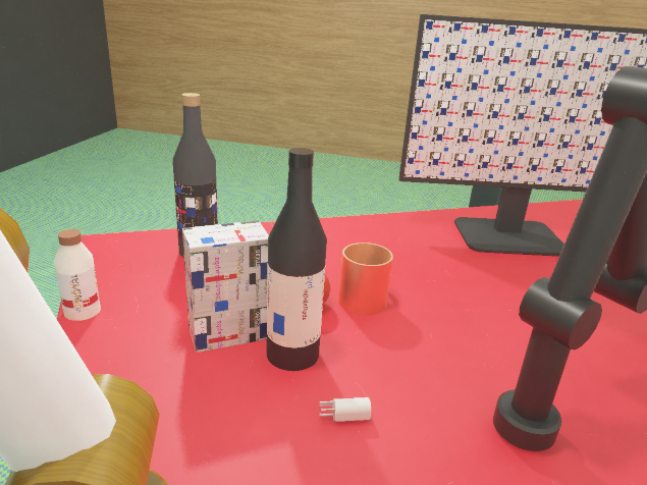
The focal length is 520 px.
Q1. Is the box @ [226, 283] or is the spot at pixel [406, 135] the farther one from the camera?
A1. spot at pixel [406, 135]

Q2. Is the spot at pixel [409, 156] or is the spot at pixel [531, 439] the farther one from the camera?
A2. spot at pixel [409, 156]

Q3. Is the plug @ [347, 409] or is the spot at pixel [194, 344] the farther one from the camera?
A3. spot at pixel [194, 344]

